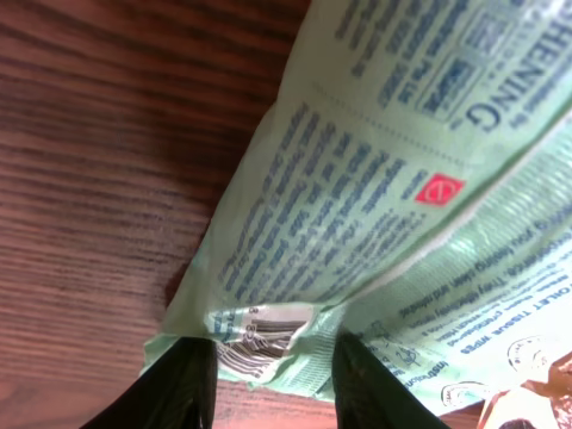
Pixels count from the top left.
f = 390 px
What distance is the spot at <91, 113> from the camera at? Reply in plain English.
From the lens, the spot at <91, 113> is about 7 cm away.
How far into the scene is the spot at <188, 396>, counting from the camera? Reply in plain English.
The estimated depth of the spot at <188, 396> from the camera is 8 cm.
what is distance of the spot at <304, 229> to the camera
Reply in plain English.
In camera coordinates, the spot at <304, 229> has a depth of 7 cm.
I want to know how far the spot at <536, 232> is from the camera. Reply in plain English.
Along the camera's viewing axis, the spot at <536, 232> is 7 cm out.
Need depth of the spot at <211, 325> from the camera. Reply in plain English.
The depth of the spot at <211, 325> is 8 cm.
Length of the straight line joining the spot at <254, 275> and the spot at <91, 113>? Reply in plain English.
Straight-line distance, the spot at <254, 275> to the spot at <91, 113>: 5 cm.
How far does the spot at <192, 266> lie from the point of view of this shot? Reply in plain English.
From the viewpoint of this photo, the spot at <192, 266> is 9 cm away.
